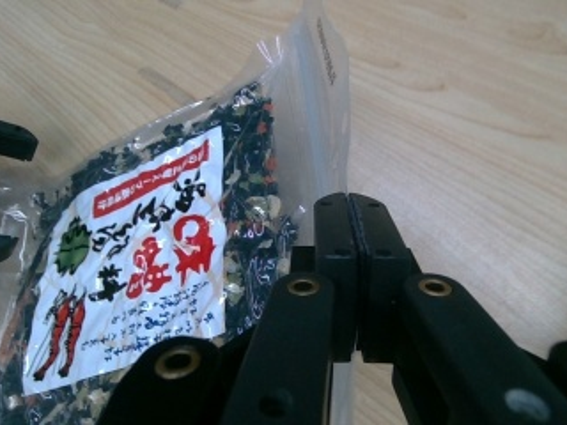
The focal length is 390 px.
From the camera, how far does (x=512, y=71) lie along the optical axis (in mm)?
216

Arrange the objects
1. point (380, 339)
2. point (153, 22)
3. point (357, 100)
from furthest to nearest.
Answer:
point (153, 22), point (357, 100), point (380, 339)

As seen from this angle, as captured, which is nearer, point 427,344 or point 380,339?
point 427,344

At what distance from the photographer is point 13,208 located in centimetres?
26.0

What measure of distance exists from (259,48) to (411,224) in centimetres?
16.2

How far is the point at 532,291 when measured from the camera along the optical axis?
0.165 meters

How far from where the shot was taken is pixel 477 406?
4.6cm

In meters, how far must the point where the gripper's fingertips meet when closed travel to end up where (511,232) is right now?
0.114

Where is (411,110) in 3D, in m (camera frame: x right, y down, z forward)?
(0.075, -0.060, 0.220)

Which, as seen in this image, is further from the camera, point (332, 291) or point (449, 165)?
point (449, 165)

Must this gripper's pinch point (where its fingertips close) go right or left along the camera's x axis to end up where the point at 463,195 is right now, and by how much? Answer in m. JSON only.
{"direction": "right", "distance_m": 0.075}

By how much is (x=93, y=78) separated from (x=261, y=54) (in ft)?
0.433

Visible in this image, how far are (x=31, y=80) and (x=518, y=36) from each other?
352 millimetres

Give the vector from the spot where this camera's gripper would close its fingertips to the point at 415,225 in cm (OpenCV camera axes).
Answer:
(4.9, 0.0, 7.9)

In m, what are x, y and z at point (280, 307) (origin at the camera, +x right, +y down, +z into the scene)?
(0.000, 0.017, 0.068)

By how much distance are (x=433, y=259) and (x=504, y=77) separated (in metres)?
0.122

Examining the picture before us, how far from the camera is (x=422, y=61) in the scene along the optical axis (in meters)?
0.234

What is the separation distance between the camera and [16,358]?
0.197 m

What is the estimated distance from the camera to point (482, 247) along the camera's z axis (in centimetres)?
17.8

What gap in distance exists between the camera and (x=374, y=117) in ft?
0.736

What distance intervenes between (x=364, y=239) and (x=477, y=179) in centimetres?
13.6

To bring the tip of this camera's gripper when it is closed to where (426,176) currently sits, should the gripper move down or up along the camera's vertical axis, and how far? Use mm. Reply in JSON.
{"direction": "up", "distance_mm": 26}

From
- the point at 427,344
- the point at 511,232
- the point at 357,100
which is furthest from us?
the point at 357,100

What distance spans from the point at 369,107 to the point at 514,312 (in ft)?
0.446

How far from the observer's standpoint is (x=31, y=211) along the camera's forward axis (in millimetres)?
253

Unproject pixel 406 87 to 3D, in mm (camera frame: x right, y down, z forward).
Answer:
(75, -76, 228)

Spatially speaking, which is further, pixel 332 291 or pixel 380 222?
pixel 380 222
